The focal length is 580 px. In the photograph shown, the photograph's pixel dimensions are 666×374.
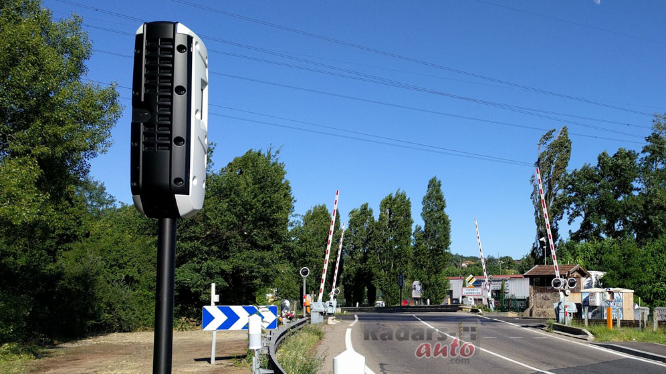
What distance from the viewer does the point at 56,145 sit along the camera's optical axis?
18.1 metres

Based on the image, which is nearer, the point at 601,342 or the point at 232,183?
the point at 601,342

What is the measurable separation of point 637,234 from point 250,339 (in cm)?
6855

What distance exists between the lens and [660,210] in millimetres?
63719

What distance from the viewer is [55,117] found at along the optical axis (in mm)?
17656

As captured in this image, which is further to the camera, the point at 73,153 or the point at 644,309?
the point at 644,309

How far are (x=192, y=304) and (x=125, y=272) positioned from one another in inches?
145

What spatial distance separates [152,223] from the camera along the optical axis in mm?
30156

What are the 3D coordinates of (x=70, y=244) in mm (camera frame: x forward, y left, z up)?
(28516, 12953, -2855)

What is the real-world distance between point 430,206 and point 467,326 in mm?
45999

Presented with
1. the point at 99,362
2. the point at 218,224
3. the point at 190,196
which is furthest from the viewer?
the point at 218,224

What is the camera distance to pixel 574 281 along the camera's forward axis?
2764cm

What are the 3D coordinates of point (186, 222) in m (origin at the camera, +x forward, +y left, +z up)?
(27.45, 6.94, -1.67)

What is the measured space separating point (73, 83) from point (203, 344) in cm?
956

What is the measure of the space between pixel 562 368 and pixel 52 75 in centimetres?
1629

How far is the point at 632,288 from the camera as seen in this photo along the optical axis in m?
47.8

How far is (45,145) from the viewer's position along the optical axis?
17.9 m

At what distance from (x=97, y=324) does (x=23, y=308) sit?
335 inches

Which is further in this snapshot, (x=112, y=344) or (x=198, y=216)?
(x=198, y=216)

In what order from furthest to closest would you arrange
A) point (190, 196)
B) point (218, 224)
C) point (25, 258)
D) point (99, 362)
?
point (218, 224), point (25, 258), point (99, 362), point (190, 196)

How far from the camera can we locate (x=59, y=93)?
58.2 ft

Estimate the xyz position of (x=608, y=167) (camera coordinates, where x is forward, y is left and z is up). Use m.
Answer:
(68.12, -32.52, 2.33)

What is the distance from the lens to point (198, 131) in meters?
2.45
